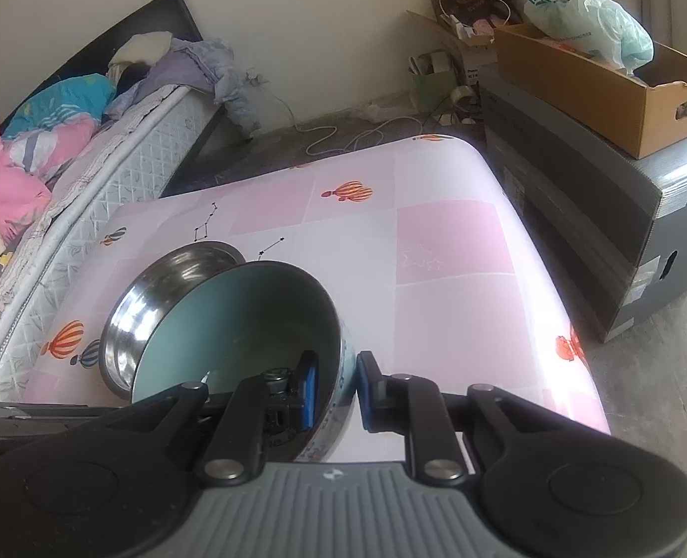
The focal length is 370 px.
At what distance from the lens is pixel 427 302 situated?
28.2 cm

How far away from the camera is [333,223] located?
1.240ft

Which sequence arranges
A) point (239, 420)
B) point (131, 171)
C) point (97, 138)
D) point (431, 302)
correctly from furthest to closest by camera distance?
point (97, 138), point (131, 171), point (431, 302), point (239, 420)

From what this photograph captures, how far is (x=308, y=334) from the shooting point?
0.17 metres

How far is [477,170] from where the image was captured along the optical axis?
15.10 inches

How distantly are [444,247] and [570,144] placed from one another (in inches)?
17.19

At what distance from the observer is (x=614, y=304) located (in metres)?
0.56

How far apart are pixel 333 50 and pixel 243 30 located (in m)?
0.42

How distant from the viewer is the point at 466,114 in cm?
116.8

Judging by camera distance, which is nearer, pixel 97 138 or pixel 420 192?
pixel 420 192

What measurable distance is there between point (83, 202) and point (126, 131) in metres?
0.31

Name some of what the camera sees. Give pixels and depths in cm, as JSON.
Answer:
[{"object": "grey box", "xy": [593, 207], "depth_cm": 53.9}, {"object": "open carton", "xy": [608, 86], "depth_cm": 38.5}, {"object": "plastic bag", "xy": [588, 15], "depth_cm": 41.7}, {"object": "bed", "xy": [63, 168], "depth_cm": 94.6}]

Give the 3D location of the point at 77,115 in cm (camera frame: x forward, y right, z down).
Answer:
(107.4, -103.1, -63.3)

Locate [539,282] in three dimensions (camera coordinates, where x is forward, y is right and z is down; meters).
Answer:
(0.273, 0.159, 0.004)

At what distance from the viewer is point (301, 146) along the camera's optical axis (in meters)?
1.56

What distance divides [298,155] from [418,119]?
52.6 centimetres

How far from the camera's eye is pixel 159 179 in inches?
42.48

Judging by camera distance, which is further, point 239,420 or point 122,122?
point 122,122
